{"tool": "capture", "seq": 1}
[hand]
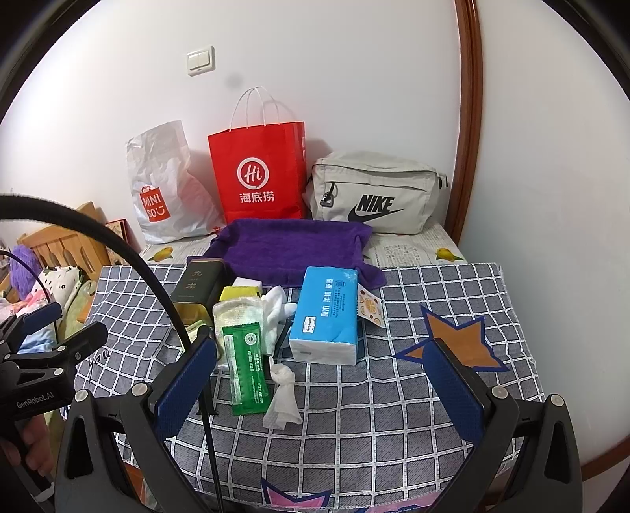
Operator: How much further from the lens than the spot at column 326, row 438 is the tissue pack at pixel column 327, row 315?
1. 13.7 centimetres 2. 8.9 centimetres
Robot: 2. 8.9 centimetres
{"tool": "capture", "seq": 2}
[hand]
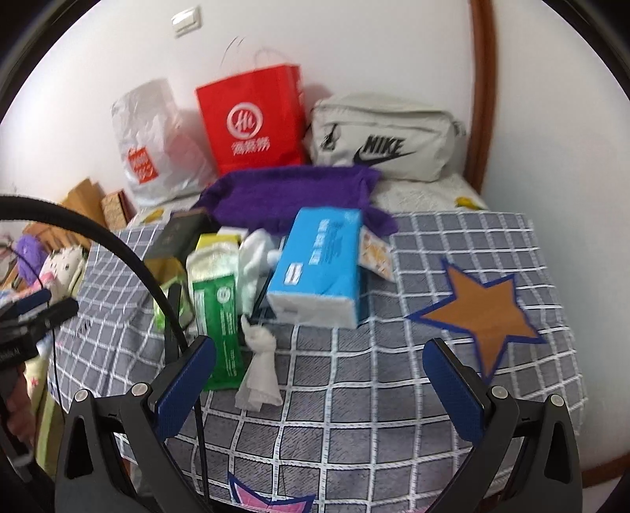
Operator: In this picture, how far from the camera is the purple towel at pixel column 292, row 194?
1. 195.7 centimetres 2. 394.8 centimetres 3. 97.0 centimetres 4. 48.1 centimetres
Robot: 4. 48.1 centimetres
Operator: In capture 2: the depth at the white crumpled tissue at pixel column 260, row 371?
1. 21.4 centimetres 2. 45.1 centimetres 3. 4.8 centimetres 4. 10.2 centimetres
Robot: 1. 21.4 centimetres
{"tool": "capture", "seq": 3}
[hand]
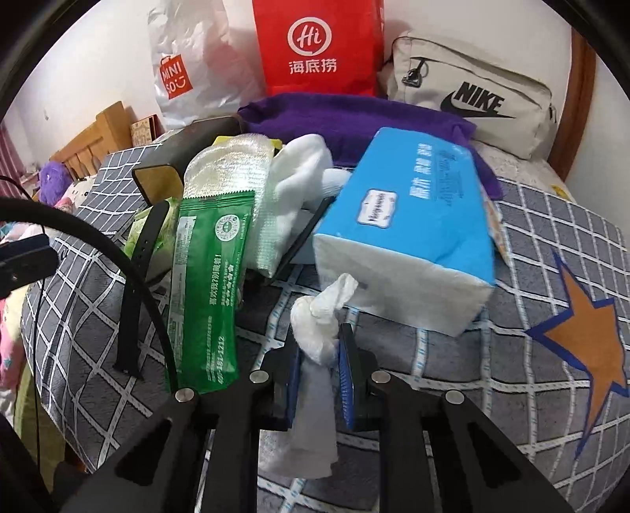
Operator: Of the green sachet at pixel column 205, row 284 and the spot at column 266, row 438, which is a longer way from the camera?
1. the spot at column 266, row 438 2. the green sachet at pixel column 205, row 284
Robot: 2. the green sachet at pixel column 205, row 284
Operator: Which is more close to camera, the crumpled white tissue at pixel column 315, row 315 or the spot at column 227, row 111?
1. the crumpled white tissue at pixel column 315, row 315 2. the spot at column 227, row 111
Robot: 1. the crumpled white tissue at pixel column 315, row 315
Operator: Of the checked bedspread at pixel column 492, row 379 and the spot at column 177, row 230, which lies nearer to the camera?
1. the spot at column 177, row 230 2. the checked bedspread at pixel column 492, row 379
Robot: 2. the checked bedspread at pixel column 492, row 379
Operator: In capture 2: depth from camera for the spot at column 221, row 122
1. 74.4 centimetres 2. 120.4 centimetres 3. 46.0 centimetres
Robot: 3. 46.0 centimetres
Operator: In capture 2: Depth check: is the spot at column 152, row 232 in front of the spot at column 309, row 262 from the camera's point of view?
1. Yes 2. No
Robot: 2. No
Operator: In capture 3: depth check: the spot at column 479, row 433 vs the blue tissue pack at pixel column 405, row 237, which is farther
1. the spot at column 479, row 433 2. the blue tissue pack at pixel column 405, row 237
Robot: 2. the blue tissue pack at pixel column 405, row 237
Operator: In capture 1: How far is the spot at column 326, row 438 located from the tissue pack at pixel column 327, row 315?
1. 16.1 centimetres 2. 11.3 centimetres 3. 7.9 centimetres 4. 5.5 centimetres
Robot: 1. 16.1 centimetres
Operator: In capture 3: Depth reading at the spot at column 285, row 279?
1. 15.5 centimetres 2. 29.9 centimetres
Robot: 1. 15.5 centimetres
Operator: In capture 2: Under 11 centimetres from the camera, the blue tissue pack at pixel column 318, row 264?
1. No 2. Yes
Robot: 1. No
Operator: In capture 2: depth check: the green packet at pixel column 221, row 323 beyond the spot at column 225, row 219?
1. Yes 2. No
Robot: 2. No
